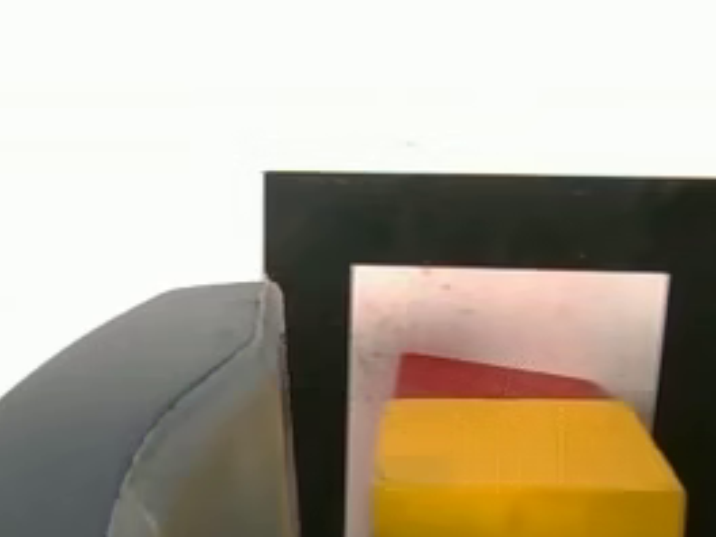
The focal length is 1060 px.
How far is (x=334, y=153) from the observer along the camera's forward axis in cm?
21.2

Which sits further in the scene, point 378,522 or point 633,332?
point 633,332

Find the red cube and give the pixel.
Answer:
(494, 381)

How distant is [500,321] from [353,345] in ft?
0.098

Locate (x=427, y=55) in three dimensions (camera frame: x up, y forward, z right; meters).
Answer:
(0.040, 0.208, 0.013)

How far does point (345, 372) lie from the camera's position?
0.219 m

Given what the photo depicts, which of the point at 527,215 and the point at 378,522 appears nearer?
the point at 378,522

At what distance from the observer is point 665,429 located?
21.7 centimetres

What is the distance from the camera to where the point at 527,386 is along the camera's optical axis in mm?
210

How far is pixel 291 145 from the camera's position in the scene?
212mm

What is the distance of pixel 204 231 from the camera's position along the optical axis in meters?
0.216

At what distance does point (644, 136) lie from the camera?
0.682 ft

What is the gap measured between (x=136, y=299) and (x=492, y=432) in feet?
0.292

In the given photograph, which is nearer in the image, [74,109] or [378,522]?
[378,522]

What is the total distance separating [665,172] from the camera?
20.9cm

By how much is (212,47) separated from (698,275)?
0.340 feet

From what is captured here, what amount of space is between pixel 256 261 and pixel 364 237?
0.022 metres

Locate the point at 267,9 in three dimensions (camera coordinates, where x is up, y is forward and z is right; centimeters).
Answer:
(4.9, 20.8, -1.8)
